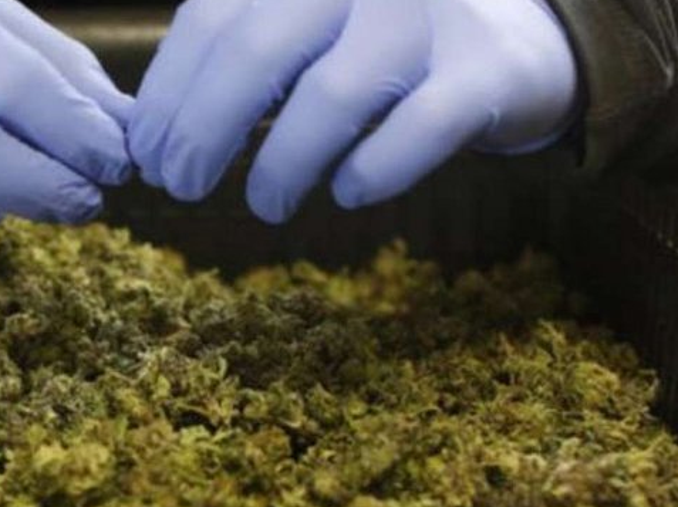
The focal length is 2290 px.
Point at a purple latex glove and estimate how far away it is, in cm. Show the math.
Location: (350, 64)
Endpoints: (137, 102), (563, 30)
Span in pixels = √((563 - 137)² + (102 - 30)²) = 432 px
True span ≈ 15.1 cm
Depth = focal length · true span / span in pixels = 2290 · 15.1 / 432 = 80.0 cm
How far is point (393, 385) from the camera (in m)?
0.85
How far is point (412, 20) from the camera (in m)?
0.79
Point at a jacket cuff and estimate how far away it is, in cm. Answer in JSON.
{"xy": [594, 39], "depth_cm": 81.8}
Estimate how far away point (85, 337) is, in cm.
89.0
